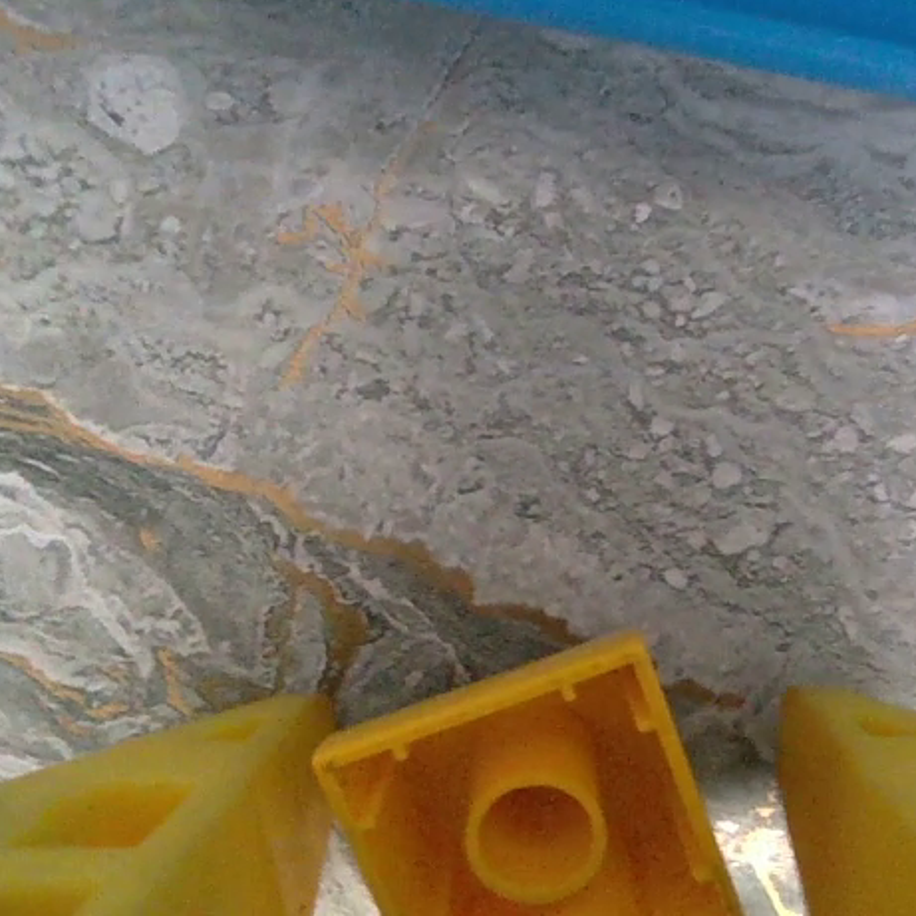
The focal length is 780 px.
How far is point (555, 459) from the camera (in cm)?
9.0
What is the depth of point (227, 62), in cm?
8.3
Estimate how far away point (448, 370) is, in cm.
8.8
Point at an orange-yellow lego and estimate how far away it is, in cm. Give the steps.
Pixel: (543, 738)
Opposite edges: (367, 883), (690, 769)
Apparent size = √((690 − 367)² + (883 − 769)²) = 343 px
Real size ≈ 3.1 cm
Depth = focal length × real size / apparent size = 780 × 3.1 / 343 = 7.0 cm
